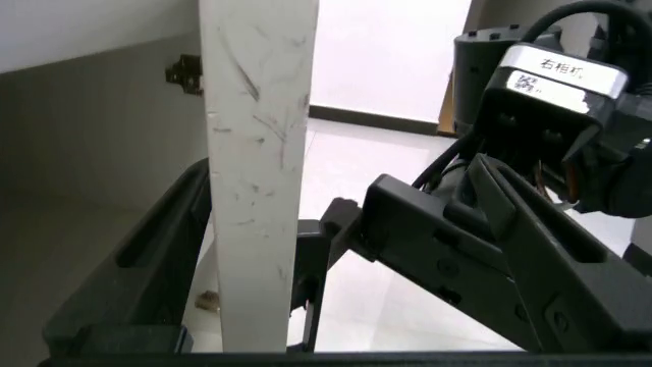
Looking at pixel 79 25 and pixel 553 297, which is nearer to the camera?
pixel 553 297

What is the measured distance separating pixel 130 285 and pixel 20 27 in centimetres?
17.8

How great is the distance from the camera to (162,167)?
0.454 metres

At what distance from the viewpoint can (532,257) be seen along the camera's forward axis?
0.092m

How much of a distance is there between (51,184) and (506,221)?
0.604 meters

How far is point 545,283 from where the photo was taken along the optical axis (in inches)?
3.40

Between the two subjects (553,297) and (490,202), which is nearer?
(553,297)

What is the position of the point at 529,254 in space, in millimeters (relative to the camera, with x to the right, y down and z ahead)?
(59, 19, 93)

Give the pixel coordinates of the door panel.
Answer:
(259, 121)

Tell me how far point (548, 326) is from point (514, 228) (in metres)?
0.028

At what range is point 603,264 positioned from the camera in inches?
3.02

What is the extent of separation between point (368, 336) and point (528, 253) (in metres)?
0.596

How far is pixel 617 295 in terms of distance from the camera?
7.0 cm

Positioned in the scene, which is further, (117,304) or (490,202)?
(490,202)

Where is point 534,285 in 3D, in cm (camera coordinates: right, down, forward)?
(6.0, 2.8, 9.2)

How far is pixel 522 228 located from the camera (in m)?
0.096

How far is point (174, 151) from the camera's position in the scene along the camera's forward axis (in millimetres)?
437

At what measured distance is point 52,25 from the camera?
0.183 metres
